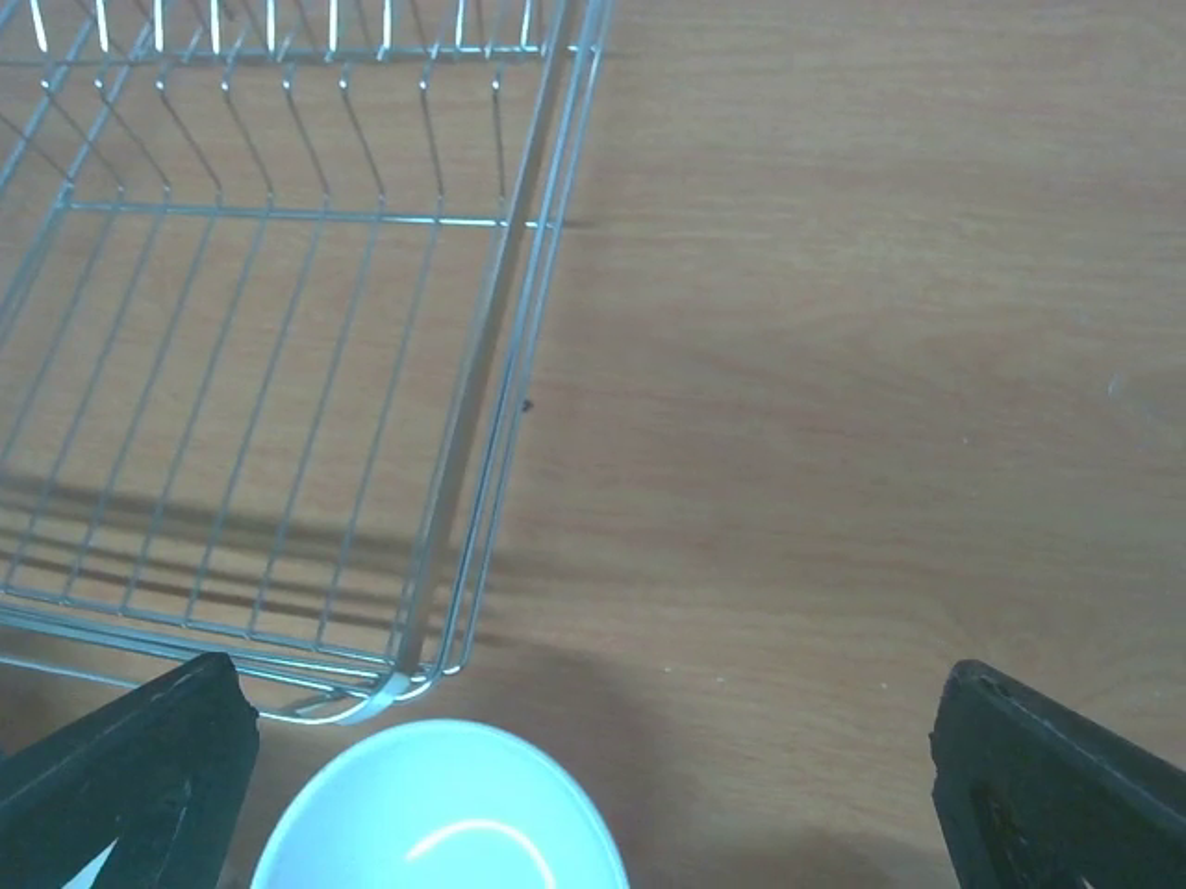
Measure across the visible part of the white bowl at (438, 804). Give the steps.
Real size ≈ 8.9 cm
Edges: (291, 804), (592, 804)
Size in pixels = 592 - 291 = 301 px
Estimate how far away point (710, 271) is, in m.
0.332
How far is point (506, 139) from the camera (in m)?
0.382
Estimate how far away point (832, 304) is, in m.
0.315
